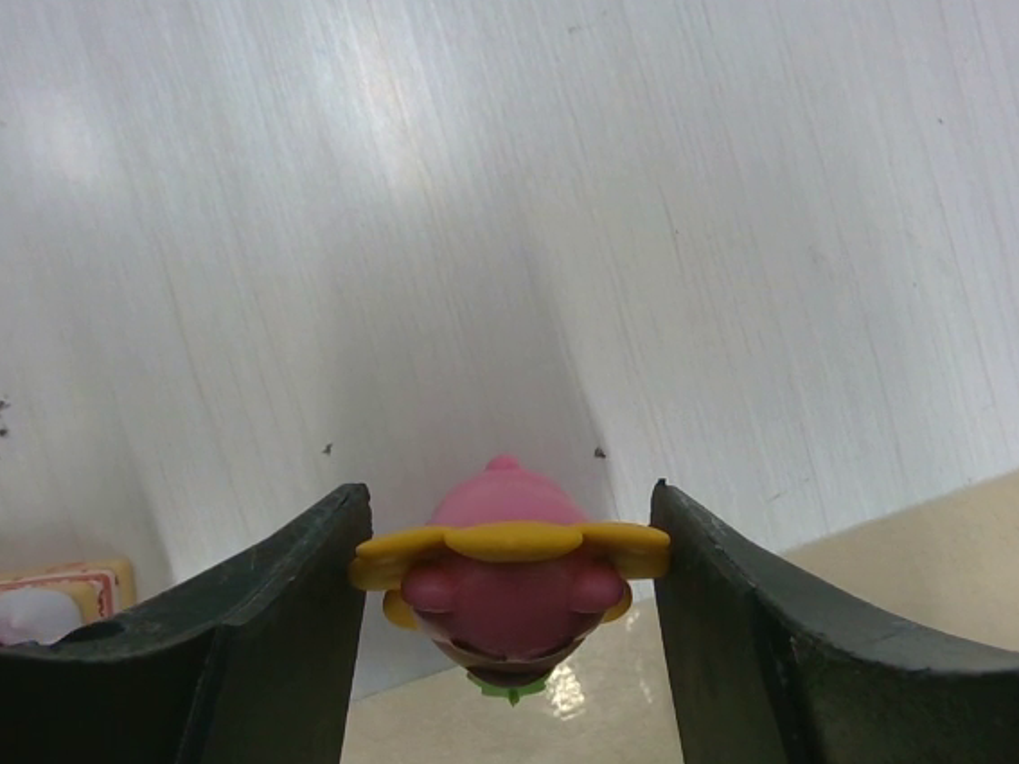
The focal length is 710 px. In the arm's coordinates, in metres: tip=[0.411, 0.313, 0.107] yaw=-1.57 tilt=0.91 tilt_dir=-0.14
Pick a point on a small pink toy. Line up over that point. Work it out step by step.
Small pink toy: at (509, 576)
Where the gripper would land: (511, 500)
Offset right in the picture ≈ -0.005 m
Offset up in the picture ≈ -0.009 m
Picture right, in the arm's axes = (cos(yaw), sin(yaw)) = (cos(-1.57), sin(-1.57)) = (0.001, -1.000)
Picture up, in the arm's axes = (-sin(yaw), cos(yaw)) = (1.000, 0.001)
Move = offset right × picture right + offset up × picture up = -0.005 × (0.001, -1.000) + (-0.009) × (1.000, 0.001) = (-0.009, 0.005) m
Goal = tip + move = (0.411, 0.313) + (-0.009, 0.005) = (0.402, 0.318) m
Length of the move = √((-0.009)² + 0.005²) = 0.010 m
Lined up before moving (within 0.02 m)? 0.010 < 0.02, so yes
